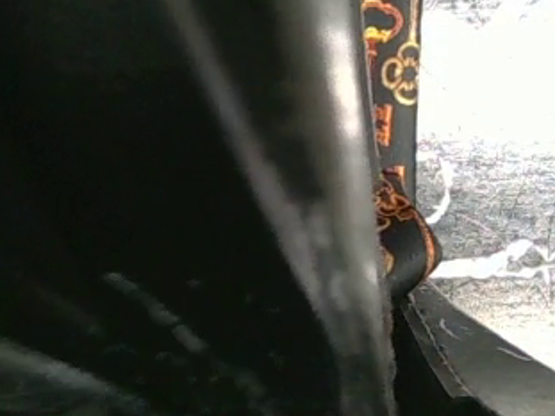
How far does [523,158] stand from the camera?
148 mm

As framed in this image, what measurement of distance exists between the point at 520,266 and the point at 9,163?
0.128m

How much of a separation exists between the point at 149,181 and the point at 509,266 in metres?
0.120

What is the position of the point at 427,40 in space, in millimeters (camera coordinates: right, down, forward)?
(32, -36, 147)

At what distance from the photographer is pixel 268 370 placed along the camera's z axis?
0.065m

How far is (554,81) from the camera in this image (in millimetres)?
145

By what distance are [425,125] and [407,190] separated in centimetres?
1.5

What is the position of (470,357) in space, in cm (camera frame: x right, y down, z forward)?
(2.4, 1.9, 8.7)

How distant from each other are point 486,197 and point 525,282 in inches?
0.83

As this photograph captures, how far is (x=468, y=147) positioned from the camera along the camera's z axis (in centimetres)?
14.9

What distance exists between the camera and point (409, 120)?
0.144m

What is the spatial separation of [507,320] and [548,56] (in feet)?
0.191

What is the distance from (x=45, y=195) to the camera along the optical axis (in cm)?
4.9

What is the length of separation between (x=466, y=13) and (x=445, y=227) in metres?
0.046

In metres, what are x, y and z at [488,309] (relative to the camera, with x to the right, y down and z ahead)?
(0.047, 0.022, 0.153)

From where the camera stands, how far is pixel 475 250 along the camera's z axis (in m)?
0.152

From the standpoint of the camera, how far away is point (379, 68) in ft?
0.468

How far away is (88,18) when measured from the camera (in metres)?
0.040
